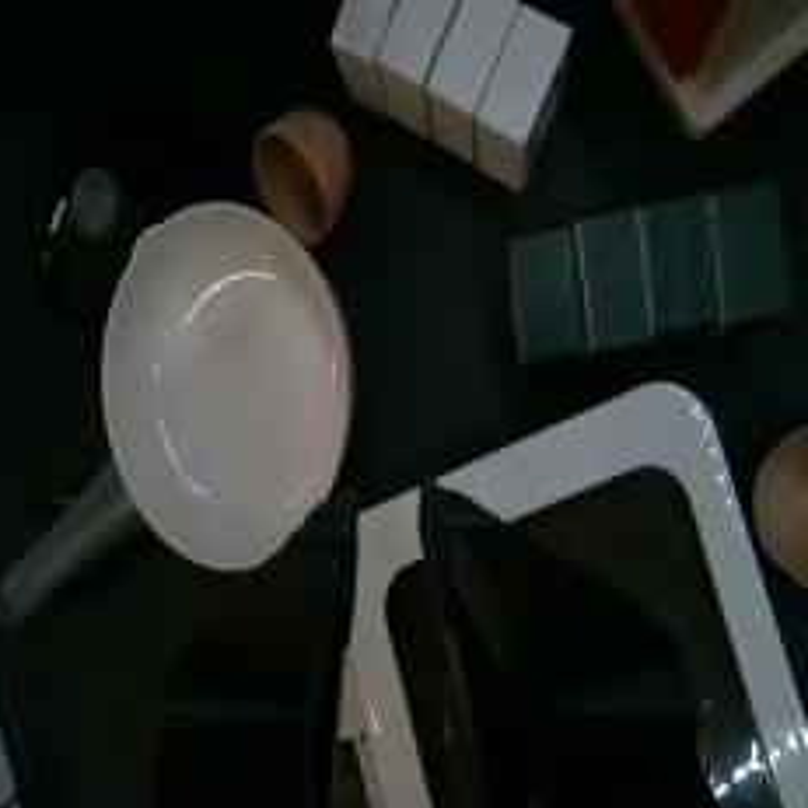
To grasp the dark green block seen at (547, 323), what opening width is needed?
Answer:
Something like 2.3 cm.
